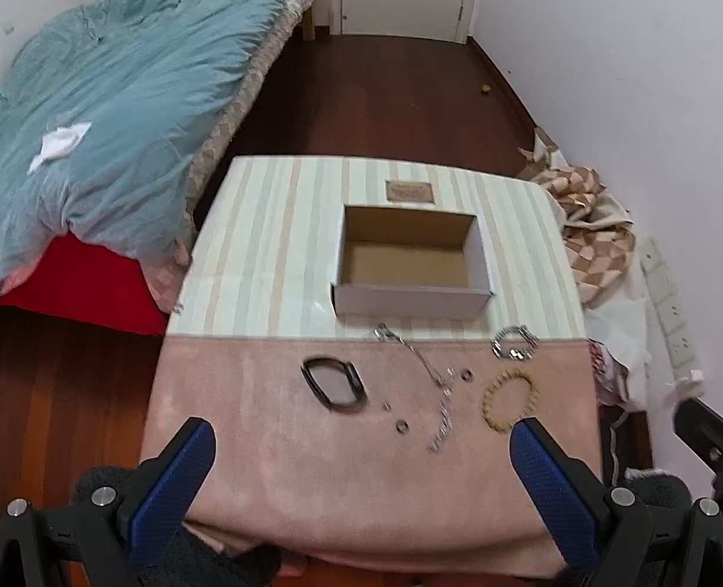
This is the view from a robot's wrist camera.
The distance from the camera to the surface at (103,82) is 585 millimetres.
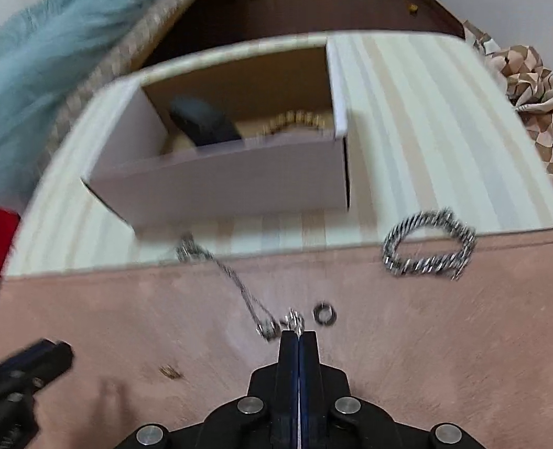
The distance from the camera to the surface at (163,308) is 213 millimetres.
